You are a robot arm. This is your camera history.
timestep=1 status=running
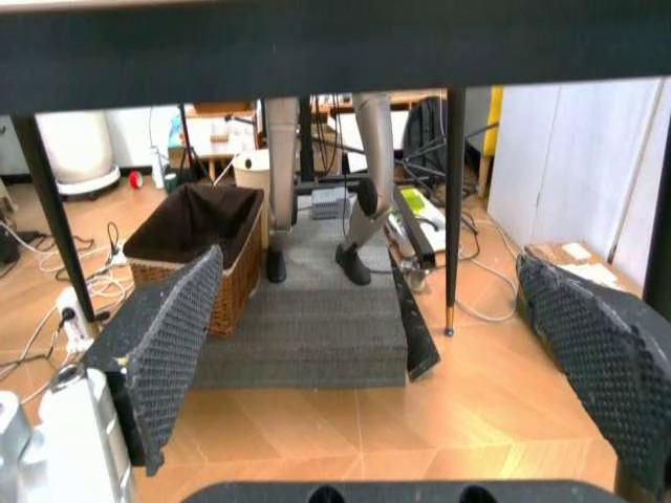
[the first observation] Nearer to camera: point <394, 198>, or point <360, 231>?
point <360, 231>
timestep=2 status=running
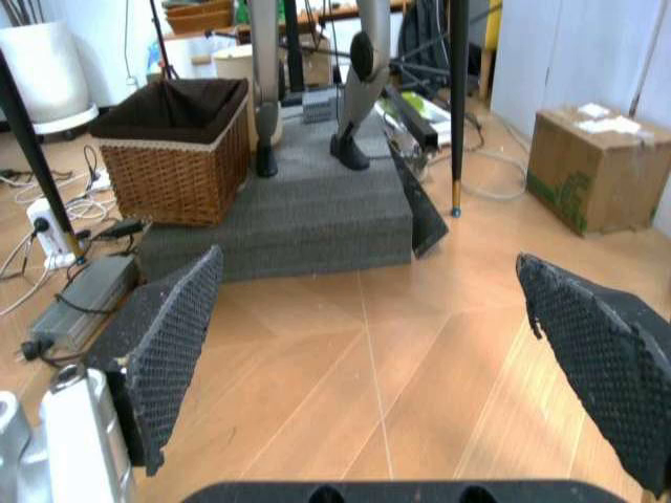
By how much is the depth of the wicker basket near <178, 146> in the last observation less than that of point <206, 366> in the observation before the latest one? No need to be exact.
173 mm
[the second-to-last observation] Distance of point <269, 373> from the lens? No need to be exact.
1050 mm
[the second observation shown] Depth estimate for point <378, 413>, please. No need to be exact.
660 mm
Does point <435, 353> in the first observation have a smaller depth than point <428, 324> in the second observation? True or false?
false
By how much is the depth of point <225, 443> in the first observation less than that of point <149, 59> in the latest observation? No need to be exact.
1340 mm
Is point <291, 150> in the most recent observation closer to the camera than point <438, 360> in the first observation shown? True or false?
false
